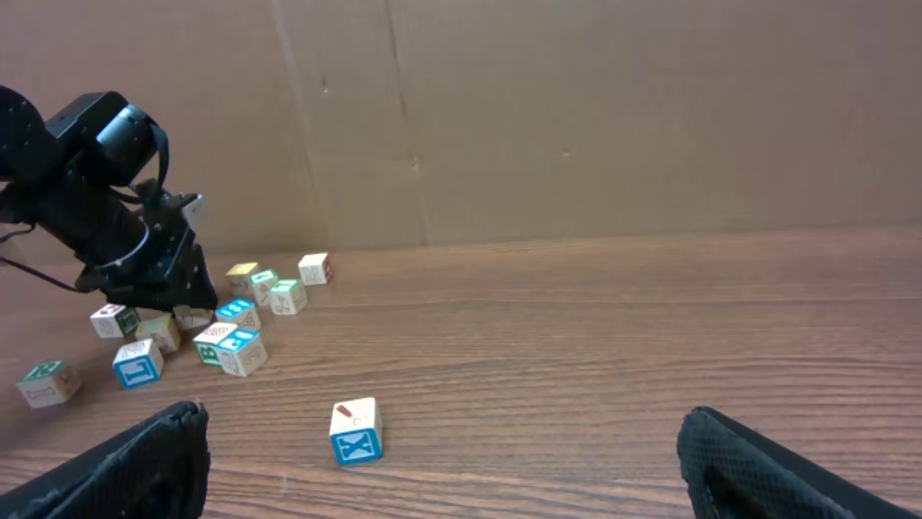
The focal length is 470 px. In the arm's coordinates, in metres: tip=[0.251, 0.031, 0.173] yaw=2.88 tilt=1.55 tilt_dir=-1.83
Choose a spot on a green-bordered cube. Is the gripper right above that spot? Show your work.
Green-bordered cube: at (219, 330)
Spot straight below the gripper: below the image
Error right in the image ≈ -0.256 m
Error up in the image ≈ 0.305 m
Image right, in the arm's axes = (cos(yaw), sin(yaw)) = (cos(2.88), sin(2.88)) = (-0.966, 0.259)
Image up, in the arm's axes = (-sin(yaw), cos(yaw)) = (-0.259, -0.966)
Move = error right × image right + error up × image up = -0.256 × (-0.966, 0.259) + 0.305 × (-0.259, -0.966) = (0.168, -0.361) m
Goal = tip + move = (0.251, 0.031) + (0.168, -0.361) = (0.419, -0.330) m
Length of the move = √(0.168² + (-0.361)²) = 0.398 m
Lined up (within 0.02 m)? 0.398 ≥ 0.02, so no
